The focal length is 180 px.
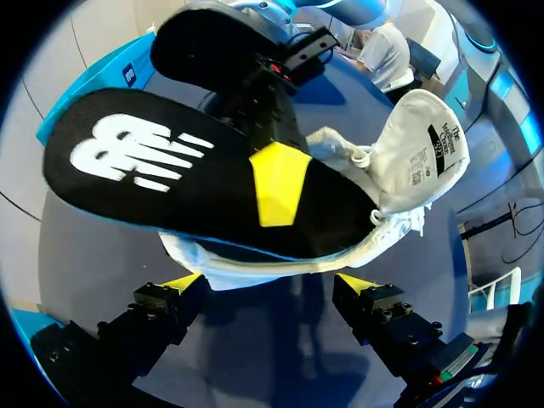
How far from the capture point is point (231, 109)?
0.11 metres

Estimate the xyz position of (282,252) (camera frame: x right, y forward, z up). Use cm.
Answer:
(0.7, 9.4, -2.4)

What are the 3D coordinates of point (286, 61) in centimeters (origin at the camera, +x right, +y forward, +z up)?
(1.0, 8.4, 9.1)

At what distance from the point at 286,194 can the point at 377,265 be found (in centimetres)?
17.8

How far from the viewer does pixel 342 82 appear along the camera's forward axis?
34.1 centimetres

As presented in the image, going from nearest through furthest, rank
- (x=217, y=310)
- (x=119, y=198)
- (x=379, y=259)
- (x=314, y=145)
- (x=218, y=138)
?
(x=119, y=198) < (x=218, y=138) < (x=314, y=145) < (x=217, y=310) < (x=379, y=259)

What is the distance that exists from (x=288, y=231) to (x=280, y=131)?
0.05 metres

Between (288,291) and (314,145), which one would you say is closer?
(314,145)

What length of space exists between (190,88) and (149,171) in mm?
359

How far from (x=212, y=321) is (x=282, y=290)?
0.08 metres

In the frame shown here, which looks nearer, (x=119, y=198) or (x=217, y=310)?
(x=119, y=198)

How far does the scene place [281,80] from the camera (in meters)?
0.09

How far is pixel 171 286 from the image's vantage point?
0.08m

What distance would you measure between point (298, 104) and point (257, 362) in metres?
0.38

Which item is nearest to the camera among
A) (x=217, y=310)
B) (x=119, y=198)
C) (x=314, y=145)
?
(x=119, y=198)

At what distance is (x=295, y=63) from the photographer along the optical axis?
0.08 m

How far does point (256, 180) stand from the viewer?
0.09 m

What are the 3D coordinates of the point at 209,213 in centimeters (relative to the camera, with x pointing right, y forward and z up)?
(-2.5, 7.1, -0.2)

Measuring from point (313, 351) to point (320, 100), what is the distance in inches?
15.59

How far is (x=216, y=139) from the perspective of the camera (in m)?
0.07

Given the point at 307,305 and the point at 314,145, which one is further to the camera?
the point at 307,305

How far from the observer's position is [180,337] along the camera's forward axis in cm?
6.2

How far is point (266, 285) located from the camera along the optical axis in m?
0.17
